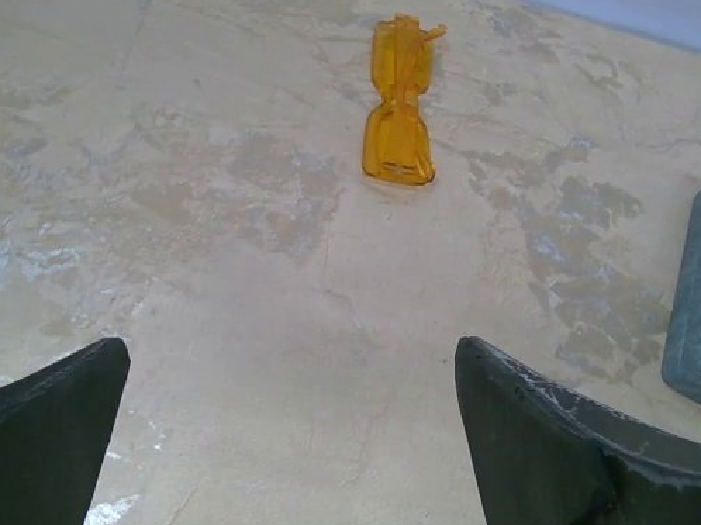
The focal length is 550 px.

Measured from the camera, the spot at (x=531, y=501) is ninety-eight millimetres away.
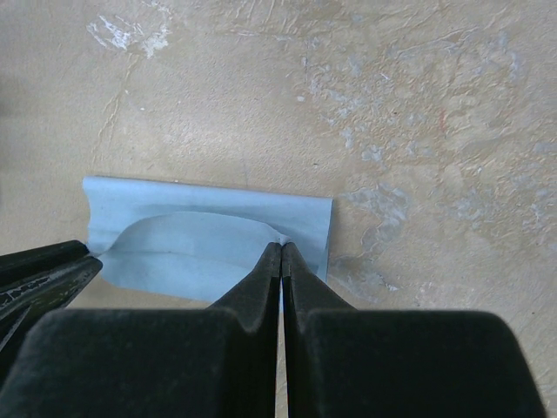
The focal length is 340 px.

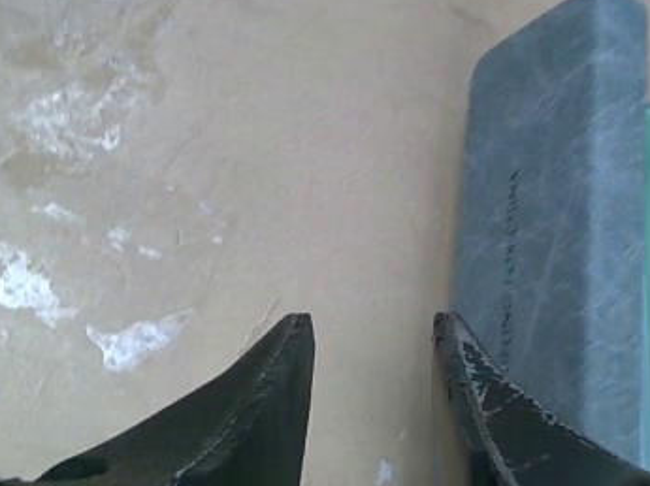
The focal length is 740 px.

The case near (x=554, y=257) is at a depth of one hundred seventy-nine millimetres.
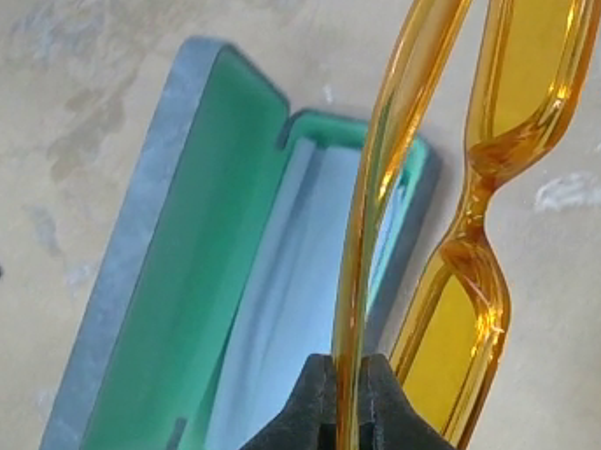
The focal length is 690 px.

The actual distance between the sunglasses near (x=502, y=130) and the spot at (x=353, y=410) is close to sixty-four millimetres.
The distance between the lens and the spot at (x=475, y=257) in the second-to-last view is two hundred sixteen millimetres.
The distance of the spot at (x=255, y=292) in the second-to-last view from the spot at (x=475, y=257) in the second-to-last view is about seventy-one millimetres.
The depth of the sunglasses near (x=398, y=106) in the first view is three hundred seventy-two millimetres.
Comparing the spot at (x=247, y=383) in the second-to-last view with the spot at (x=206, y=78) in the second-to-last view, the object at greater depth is the spot at (x=206, y=78) in the second-to-last view.
